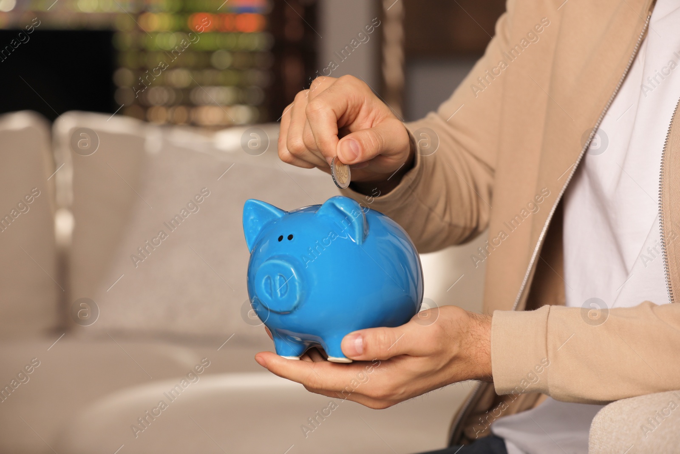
[request] How much is the width of the blue piggy bank at x=328, y=273? Answer in centimeters.
[reply] 12.2 centimetres
[request] please estimate depth for the blue piggy bank at x=328, y=273
Answer in centimeters.
[reply] 69.0 centimetres
